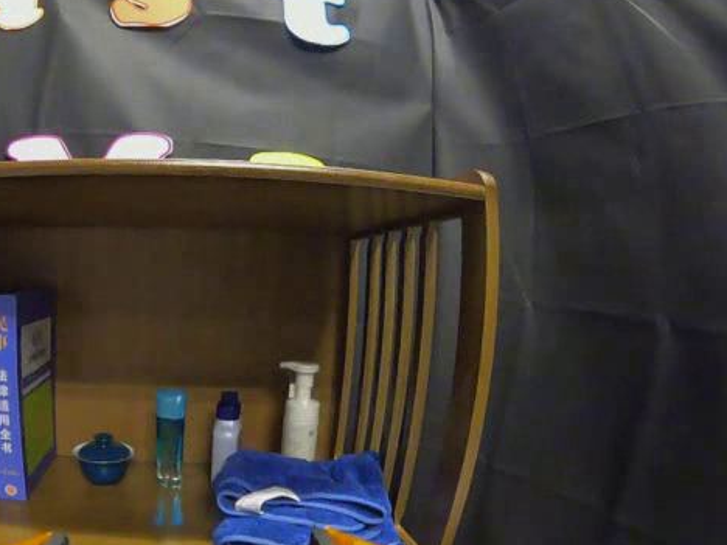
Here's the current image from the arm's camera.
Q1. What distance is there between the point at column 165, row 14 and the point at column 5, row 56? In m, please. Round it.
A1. 0.40m.

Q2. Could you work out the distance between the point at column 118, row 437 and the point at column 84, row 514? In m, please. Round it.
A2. 0.19m.

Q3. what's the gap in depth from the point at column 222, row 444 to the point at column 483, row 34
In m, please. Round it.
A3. 0.67m.

